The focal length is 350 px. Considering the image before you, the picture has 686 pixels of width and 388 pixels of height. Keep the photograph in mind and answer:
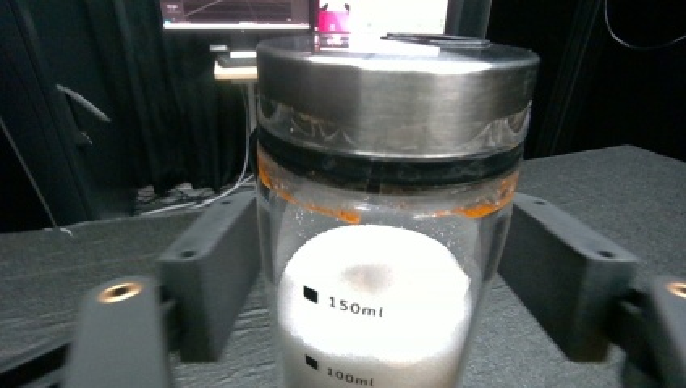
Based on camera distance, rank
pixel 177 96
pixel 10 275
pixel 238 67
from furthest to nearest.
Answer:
pixel 177 96 → pixel 238 67 → pixel 10 275

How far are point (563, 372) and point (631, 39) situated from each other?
1.258m

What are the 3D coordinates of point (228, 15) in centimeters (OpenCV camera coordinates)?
(-57.6, -90.4, 176.0)

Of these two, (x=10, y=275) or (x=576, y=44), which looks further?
(x=576, y=44)

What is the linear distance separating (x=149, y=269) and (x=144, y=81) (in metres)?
2.113

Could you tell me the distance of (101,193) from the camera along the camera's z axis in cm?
149.9

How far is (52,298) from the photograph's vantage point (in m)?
0.161

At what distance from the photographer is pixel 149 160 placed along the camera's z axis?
209.2 centimetres

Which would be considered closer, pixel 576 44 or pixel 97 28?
pixel 576 44

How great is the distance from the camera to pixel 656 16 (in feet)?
3.119

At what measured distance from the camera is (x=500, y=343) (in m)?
0.142

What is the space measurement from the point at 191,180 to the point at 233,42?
34.88 inches

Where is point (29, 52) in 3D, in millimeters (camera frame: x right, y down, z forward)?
(-955, -433, 1065)

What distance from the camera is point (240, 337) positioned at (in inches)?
5.66

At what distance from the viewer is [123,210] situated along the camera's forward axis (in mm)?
1845

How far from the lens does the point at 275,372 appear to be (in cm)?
13.1

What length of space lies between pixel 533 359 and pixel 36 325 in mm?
204

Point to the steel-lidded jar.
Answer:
[389, 201]
